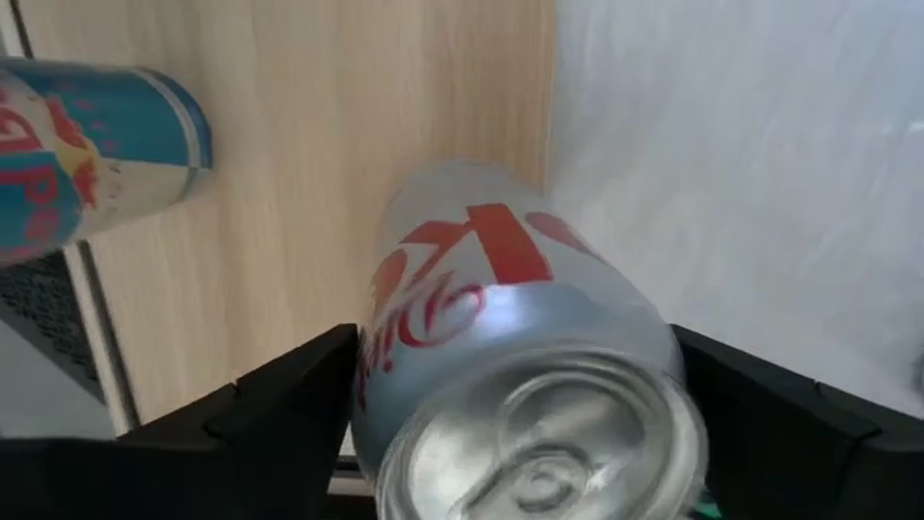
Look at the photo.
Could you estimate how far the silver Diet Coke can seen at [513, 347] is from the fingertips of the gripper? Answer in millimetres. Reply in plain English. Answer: The distance separating the silver Diet Coke can seen at [513, 347] from the fingertips is 39 mm.
